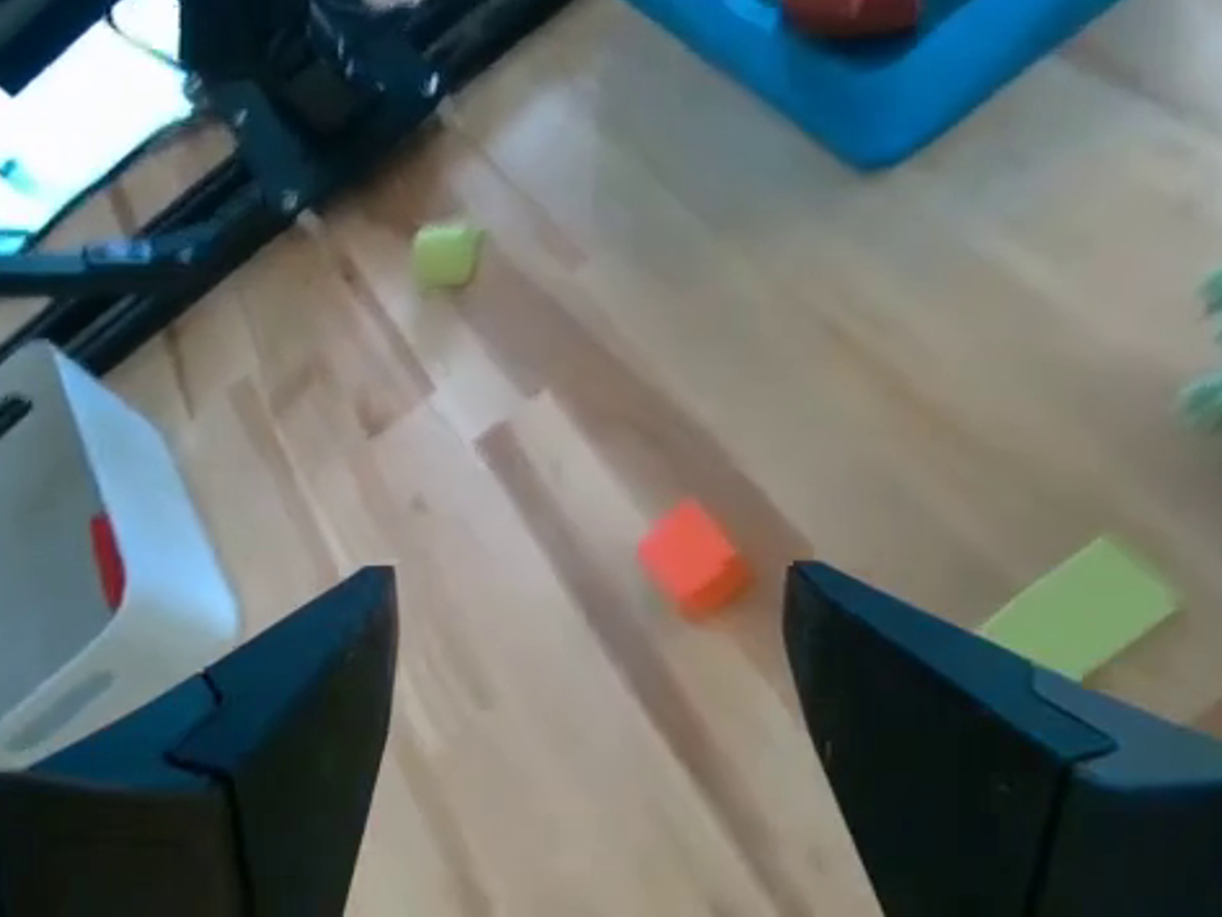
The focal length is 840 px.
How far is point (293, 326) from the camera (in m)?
0.489
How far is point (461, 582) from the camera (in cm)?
37.4
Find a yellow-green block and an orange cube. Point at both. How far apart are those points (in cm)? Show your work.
Yellow-green block: at (1099, 603), depth: about 26.4 cm
Orange cube: at (696, 566), depth: about 30.6 cm
Difference across the image: about 12.0 cm
Depth difference = 30.6 - 26.4 = 4.2 cm
Straight-line distance = sqrt(difference across the image^2 + depth difference^2) = sqrt(12.0^2 + 4.2^2) = 12.7 cm
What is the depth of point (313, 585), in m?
0.405
